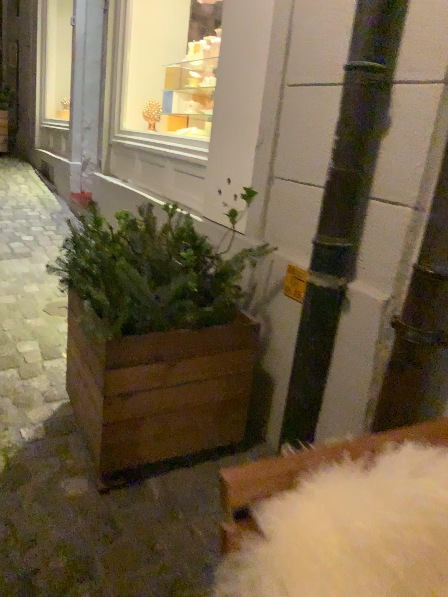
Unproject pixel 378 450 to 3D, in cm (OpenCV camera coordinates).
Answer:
(21, 21, 66)

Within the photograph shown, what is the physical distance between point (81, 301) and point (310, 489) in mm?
1013

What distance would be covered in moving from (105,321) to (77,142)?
11.6 feet

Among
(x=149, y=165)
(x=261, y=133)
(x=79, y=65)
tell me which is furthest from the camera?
(x=79, y=65)

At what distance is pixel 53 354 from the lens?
2.23 meters

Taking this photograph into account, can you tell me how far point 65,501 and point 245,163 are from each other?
1.40 meters

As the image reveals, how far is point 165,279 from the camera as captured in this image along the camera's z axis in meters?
1.62

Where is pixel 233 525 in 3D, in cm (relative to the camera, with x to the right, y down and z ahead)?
(1, 28, 60)

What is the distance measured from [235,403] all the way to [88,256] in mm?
706

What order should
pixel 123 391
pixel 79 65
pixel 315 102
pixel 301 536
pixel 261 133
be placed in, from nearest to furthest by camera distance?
pixel 301 536, pixel 123 391, pixel 315 102, pixel 261 133, pixel 79 65

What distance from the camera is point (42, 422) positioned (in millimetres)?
1851

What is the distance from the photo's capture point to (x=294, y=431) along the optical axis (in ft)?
5.33

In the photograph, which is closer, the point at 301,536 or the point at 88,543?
the point at 301,536

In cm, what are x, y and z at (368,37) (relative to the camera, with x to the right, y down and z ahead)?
(38, -66, 129)

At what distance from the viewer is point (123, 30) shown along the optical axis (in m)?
3.38

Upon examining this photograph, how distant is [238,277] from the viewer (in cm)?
181

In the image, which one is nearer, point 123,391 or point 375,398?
point 375,398

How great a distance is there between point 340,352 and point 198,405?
0.50m

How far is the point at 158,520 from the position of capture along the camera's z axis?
4.98 ft

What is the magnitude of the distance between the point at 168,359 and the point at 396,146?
2.95ft

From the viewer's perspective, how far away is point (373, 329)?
1.43 metres

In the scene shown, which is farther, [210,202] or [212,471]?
[210,202]

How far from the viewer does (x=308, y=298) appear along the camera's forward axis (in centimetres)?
151
